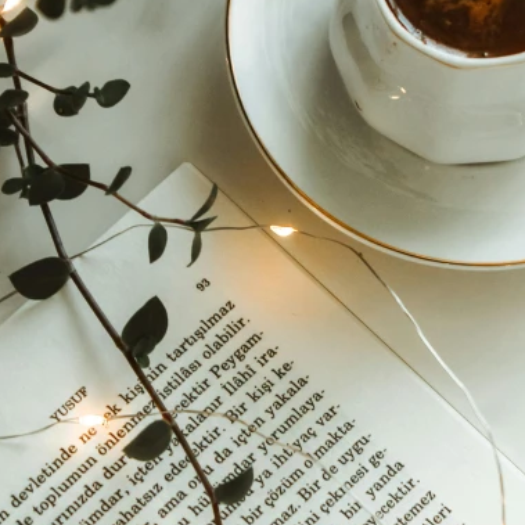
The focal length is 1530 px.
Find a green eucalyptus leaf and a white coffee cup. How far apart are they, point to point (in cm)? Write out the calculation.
Green eucalyptus leaf: at (146, 328), depth ≈ 39.1 cm
White coffee cup: at (488, 87), depth ≈ 36.5 cm
Difference in the image plane ≈ 10.3 cm
Depth difference = 39.1 − 36.5 = 2.6 cm
Distance = √(difference in the image plane² + depth difference²) = √(10.3² + 2.6²) = 10.6 cm
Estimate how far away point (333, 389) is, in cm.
41.3
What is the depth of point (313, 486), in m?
0.407
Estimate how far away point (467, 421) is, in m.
0.411
